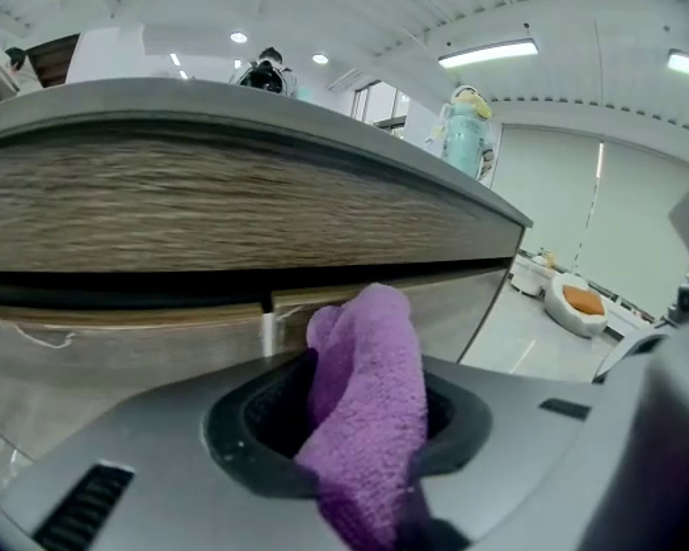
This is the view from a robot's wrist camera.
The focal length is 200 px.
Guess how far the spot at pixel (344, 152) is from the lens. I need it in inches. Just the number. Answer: 3
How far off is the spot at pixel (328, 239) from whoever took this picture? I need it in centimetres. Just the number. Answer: 9
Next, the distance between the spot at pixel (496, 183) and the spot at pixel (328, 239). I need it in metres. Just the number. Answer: 3.99
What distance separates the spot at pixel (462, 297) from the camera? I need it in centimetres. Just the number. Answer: 22
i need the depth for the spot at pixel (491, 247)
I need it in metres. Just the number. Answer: 0.19
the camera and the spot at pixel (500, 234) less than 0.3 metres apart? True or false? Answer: true
